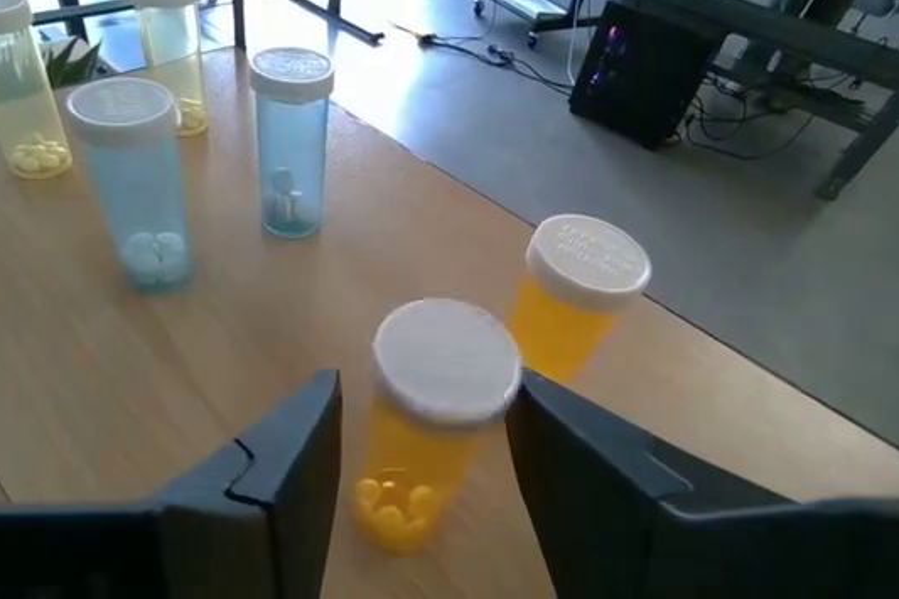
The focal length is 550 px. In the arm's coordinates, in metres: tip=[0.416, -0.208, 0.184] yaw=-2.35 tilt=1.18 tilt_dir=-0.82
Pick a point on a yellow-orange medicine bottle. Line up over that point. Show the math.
Yellow-orange medicine bottle: pixel (589, 264)
Where the gripper would land: (433, 388)
Offset right in the picture ~ 0.033 m
Offset up in the picture ~ 0.024 m
Picture right, in the arm's axes = (cos(yaw), sin(yaw)) = (cos(-2.35), sin(-2.35)) = (-0.703, -0.711)
Picture up, in the arm's axes = (-sin(yaw), cos(yaw)) = (0.711, -0.703)
Move = offset right * picture right + offset up * picture up = 0.033 * (-0.703, -0.711) + 0.024 * (0.711, -0.703) = (-0.006, -0.040) m
Goal = tip + move = (0.416, -0.208) + (-0.006, -0.040) = (0.410, -0.248) m
Length of the move = sqrt((-0.006)**2 + (-0.040)**2) = 0.040 m
Already lined up (within 0.02 m)? 0.040 >= 0.02, so no
